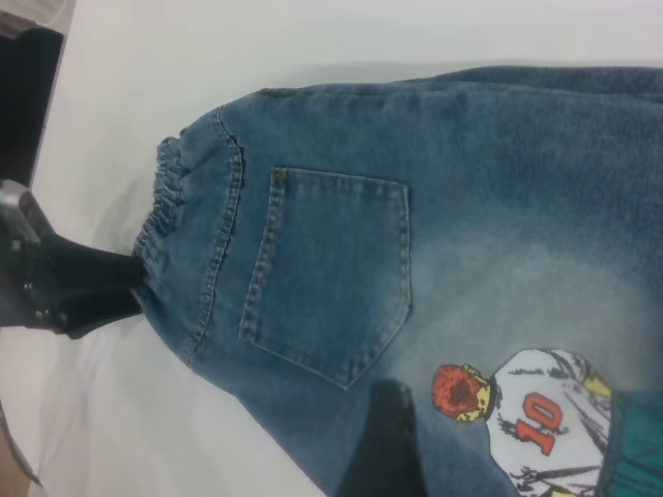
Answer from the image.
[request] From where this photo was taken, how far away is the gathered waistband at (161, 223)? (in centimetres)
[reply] 49.4 centimetres
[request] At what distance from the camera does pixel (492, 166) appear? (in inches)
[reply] 11.5 inches
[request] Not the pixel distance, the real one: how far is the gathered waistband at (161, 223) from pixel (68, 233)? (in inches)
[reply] 8.2 inches
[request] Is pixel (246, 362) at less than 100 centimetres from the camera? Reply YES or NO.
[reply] YES
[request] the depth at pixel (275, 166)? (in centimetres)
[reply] 40.6 centimetres
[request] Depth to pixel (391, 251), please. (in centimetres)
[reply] 33.5 centimetres
